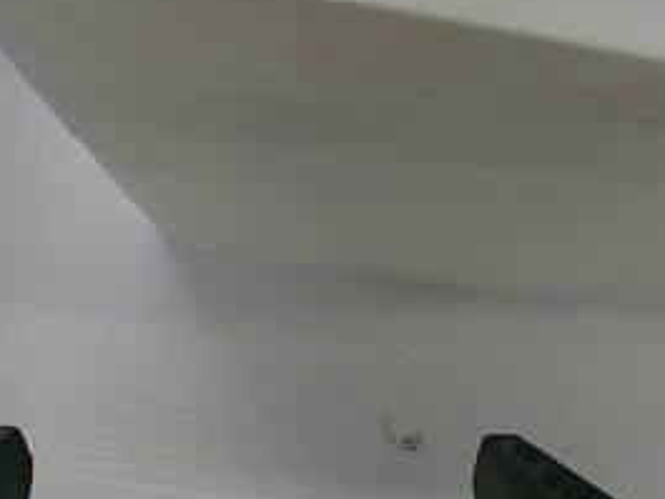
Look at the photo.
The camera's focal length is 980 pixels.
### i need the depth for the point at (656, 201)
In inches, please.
9.2

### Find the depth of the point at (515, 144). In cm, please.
20.3

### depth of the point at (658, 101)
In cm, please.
17.0

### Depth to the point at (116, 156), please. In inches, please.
10.2

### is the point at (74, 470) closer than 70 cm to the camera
yes

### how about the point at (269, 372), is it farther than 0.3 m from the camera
yes

